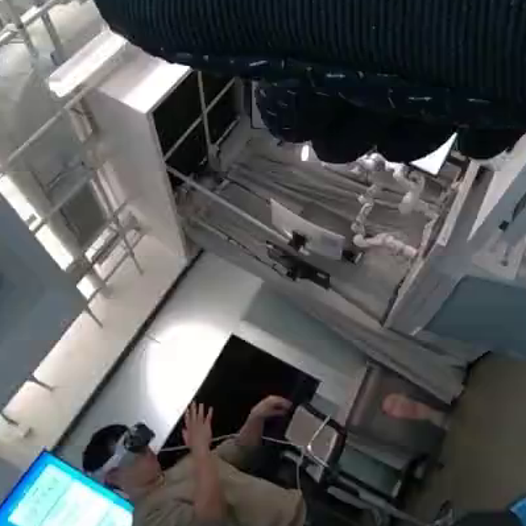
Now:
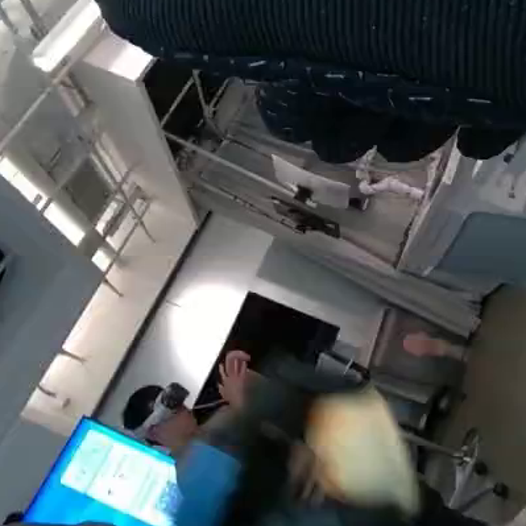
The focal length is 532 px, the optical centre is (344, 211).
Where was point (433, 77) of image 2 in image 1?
on the gripper
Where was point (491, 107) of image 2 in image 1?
on the gripper
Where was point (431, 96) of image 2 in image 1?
on the gripper
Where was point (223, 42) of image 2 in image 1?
on the gripper
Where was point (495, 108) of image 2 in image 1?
on the gripper
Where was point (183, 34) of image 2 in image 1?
on the gripper
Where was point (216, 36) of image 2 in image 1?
on the gripper
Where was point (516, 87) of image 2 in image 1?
on the gripper
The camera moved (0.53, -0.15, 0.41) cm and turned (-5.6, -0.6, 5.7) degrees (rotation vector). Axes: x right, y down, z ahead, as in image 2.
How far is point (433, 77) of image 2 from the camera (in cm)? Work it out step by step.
Same point in image 1: it moves with the camera, so can't triangulate
Depth by eye ≈ 7.5 cm
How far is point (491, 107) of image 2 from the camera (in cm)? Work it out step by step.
Same point in image 1: it moves with the camera, so can't triangulate
Depth by eye ≈ 7.5 cm
